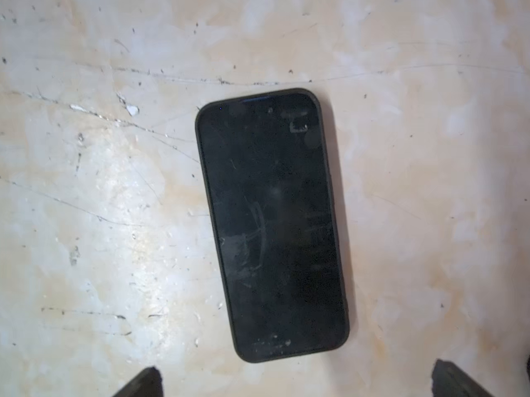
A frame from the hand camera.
> What width must the gripper clear to close on the black slab phone? (Unit: centimeters) Reply in plain English.
The breadth of the black slab phone is about 7.5 cm.
> Need depth of the beige counter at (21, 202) from the camera. (Unit: centimeters) Reply in plain English.
The camera is separated from the beige counter by 17.3 cm.
> How long is the black slab phone from one end to the other? (Unit: centimeters) Reply in plain English.
The overall length of the black slab phone works out to 15.2 cm.
